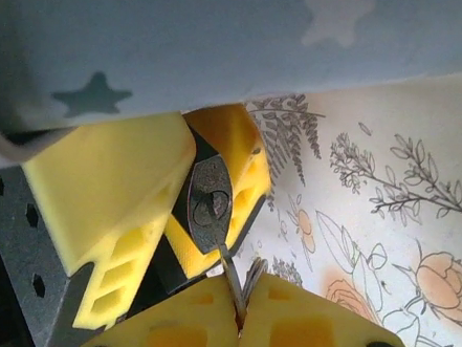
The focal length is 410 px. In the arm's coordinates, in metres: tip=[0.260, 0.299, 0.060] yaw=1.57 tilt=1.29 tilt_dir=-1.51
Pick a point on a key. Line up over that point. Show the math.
Key: pixel (232, 280)
Where the gripper would land: (409, 255)
Offset right in the picture ≈ 0.004 m
Offset up in the picture ≈ 0.010 m (measured in the arm's xy plane; from this camera angle, the point appears below the landing spot)
Picture right, in the arm's axes = (cos(yaw), sin(yaw)) = (cos(1.57), sin(1.57)) = (0.001, 1.000)
Picture up, in the arm's axes = (-sin(yaw), cos(yaw)) = (-1.000, 0.001)
Move = offset right × picture right + offset up × picture up = 0.004 × (0.001, 1.000) + 0.010 × (-1.000, 0.001) = (-0.010, 0.004) m
New position = tip + move = (0.260, 0.299) + (-0.010, 0.004) = (0.250, 0.303) m
Distance to move = √((-0.010)² + 0.004²) = 0.011 m
Already lined up (within 0.02 m)? 0.011 < 0.02, so yes
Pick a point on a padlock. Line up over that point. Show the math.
Padlock: pixel (207, 198)
Where the gripper would land: (409, 255)
Offset right in the picture ≈ -0.024 m
Offset up in the picture ≈ 0.012 m
Picture right, in the arm's axes = (cos(yaw), sin(yaw)) = (cos(1.57), sin(1.57)) = (0.001, 1.000)
Picture up, in the arm's axes = (-sin(yaw), cos(yaw)) = (-1.000, 0.001)
Move = offset right × picture right + offset up × picture up = -0.024 × (0.001, 1.000) + 0.012 × (-1.000, 0.001) = (-0.012, -0.024) m
New position = tip + move = (0.260, 0.299) + (-0.012, -0.024) = (0.248, 0.275) m
Distance to move = √((-0.012)² + (-0.024)²) = 0.027 m
Already lined up (within 0.02 m)? 0.027 ≥ 0.02, so no
